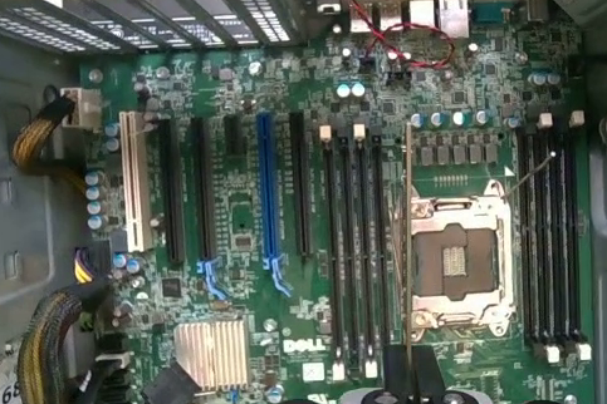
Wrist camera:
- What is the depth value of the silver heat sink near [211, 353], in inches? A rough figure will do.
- It's roughly 12 inches from the lens.
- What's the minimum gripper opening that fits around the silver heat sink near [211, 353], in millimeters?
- Probably around 46 millimeters.
